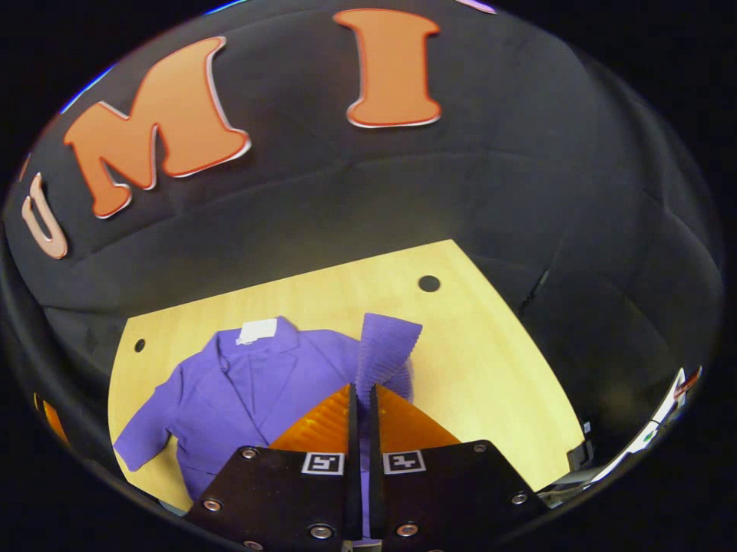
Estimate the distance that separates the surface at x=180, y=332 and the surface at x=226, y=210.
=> 41.8 cm
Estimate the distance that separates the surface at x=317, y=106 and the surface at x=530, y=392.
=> 63.1 cm
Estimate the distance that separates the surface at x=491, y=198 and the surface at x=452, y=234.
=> 15.8 cm
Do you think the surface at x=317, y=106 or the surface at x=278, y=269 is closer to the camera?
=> the surface at x=317, y=106
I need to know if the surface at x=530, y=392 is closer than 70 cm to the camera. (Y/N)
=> Y
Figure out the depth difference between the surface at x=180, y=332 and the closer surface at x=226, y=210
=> 12.9 cm
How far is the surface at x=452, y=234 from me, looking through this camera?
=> 63.4 cm
